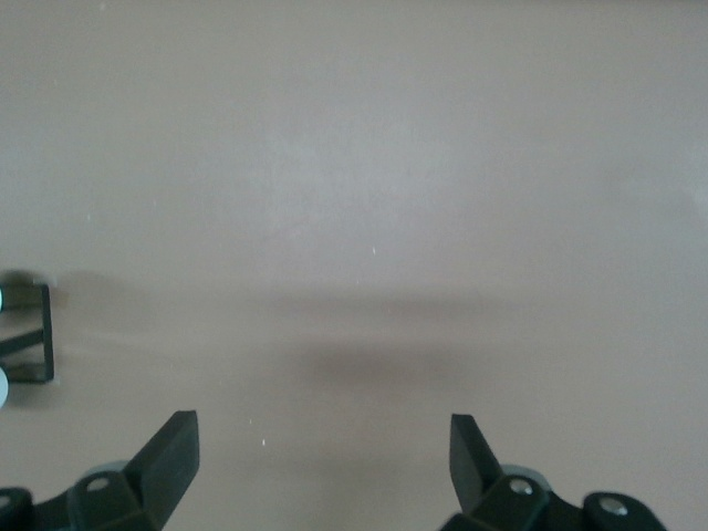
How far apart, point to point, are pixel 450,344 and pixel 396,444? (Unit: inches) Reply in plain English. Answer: A string stretched from pixel 450,344 to pixel 396,444 would measure 6.1 inches.
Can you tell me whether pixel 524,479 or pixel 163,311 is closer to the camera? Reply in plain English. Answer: From the camera's viewpoint, the closer of pixel 524,479 and pixel 163,311 is pixel 524,479.
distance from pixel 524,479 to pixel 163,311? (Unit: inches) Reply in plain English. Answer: Measured in 3D, the distance from pixel 524,479 to pixel 163,311 is 21.3 inches.
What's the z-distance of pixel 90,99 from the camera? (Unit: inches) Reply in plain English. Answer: Pixel 90,99 lies at roughly 21.0 inches from the camera.
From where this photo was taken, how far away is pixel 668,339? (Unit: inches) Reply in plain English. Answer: The camera depth at pixel 668,339 is 22.2 inches.
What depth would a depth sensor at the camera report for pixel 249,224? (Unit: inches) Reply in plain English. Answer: Looking through the camera, pixel 249,224 is about 21.6 inches away.
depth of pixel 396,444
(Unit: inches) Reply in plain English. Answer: The camera sees pixel 396,444 at a depth of 22.9 inches.
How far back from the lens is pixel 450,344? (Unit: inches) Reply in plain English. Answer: The photo places pixel 450,344 at a depth of 22.3 inches.
